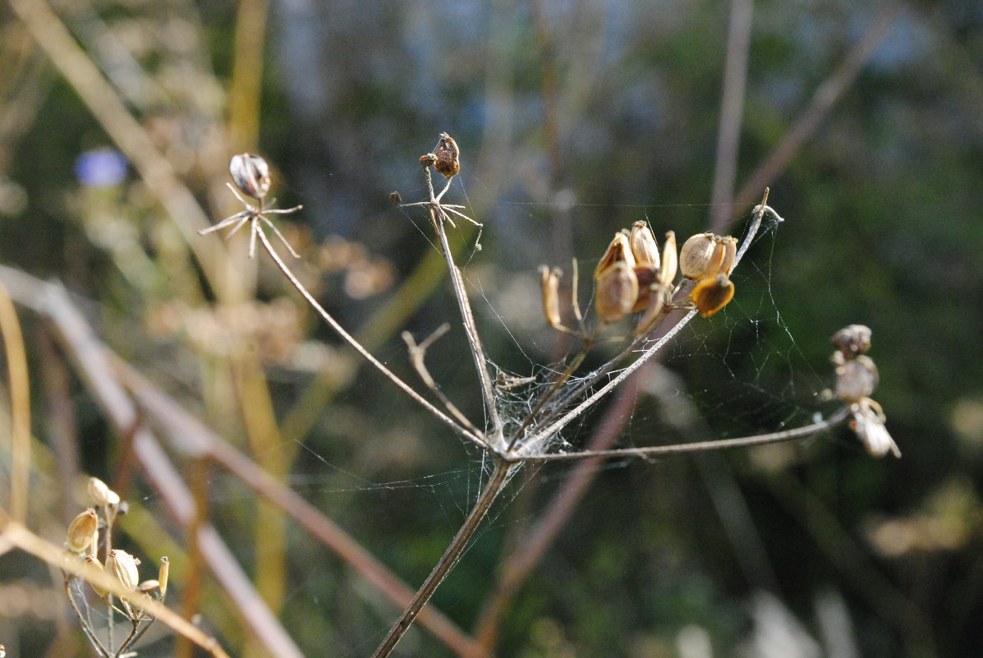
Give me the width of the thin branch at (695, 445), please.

1mm

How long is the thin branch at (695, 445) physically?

34mm

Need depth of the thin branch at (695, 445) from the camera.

108mm

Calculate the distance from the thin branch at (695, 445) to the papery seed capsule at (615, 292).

17mm

